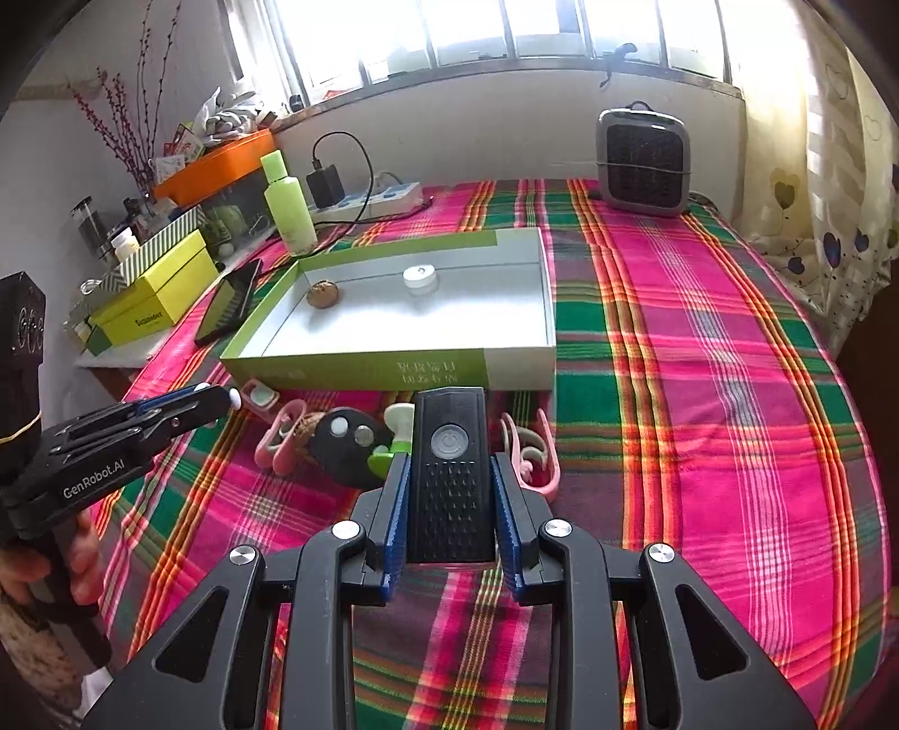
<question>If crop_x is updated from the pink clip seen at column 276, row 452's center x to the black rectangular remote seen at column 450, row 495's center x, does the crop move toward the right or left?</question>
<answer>Right.</answer>
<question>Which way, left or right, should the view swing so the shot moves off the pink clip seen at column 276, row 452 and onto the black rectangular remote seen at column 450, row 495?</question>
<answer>Right.</answer>
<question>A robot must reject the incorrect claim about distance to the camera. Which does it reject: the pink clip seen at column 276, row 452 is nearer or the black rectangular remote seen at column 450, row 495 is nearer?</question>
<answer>The pink clip is nearer.</answer>
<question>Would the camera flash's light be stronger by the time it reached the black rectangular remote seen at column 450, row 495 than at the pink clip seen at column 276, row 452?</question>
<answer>Yes.</answer>
